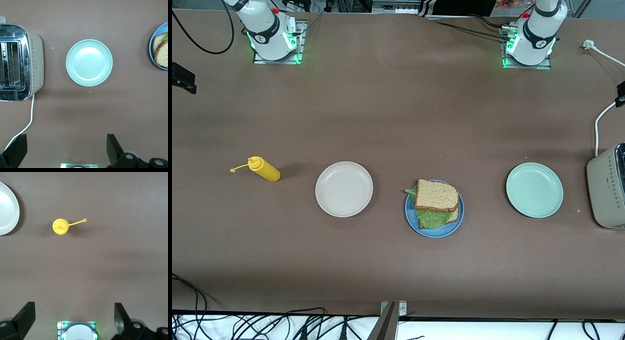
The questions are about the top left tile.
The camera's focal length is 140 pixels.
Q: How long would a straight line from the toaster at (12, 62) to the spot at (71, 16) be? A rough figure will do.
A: 310 mm
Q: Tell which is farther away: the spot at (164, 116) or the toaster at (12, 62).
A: The spot at (164, 116)
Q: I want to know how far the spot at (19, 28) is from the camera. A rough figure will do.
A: 395 mm
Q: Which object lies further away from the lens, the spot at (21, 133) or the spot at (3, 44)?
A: The spot at (21, 133)
